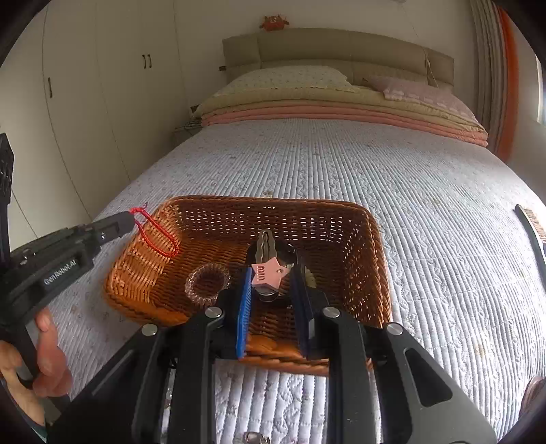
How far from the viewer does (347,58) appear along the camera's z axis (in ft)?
3.514

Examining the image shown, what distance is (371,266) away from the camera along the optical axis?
0.571 feet

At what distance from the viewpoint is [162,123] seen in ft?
4.594

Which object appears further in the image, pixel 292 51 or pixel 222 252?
pixel 292 51

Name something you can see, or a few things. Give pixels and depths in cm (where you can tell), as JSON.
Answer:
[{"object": "clear spiral hair tie", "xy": [208, 283]}, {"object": "brown wicker basket", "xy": [372, 238], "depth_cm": 19.5}, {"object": "cord", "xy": [160, 238]}, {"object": "pink star hair clip", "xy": [270, 272], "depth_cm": 11.7}]

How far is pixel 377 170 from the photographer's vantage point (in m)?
0.451

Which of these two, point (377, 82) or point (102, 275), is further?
point (377, 82)

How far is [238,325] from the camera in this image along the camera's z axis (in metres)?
0.072

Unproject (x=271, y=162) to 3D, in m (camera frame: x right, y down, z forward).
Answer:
(-0.002, -0.150, 0.513)

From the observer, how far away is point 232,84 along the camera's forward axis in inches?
37.42

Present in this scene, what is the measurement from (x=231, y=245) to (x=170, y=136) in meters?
1.662

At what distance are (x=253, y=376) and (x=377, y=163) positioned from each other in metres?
0.526

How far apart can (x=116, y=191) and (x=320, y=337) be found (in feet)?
4.712

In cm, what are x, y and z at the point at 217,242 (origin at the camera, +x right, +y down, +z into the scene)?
(-7.7, 2.8, 28.8)

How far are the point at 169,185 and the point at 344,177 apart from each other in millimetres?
412

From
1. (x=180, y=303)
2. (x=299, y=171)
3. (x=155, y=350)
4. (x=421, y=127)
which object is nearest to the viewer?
(x=155, y=350)

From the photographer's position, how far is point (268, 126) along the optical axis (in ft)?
2.696

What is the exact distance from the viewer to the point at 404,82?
797 millimetres
